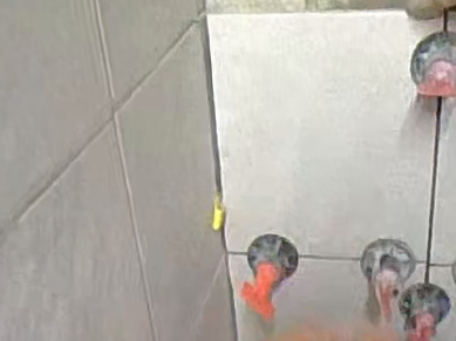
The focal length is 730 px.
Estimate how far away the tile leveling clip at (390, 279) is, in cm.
43.7
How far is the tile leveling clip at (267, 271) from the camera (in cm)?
45.1
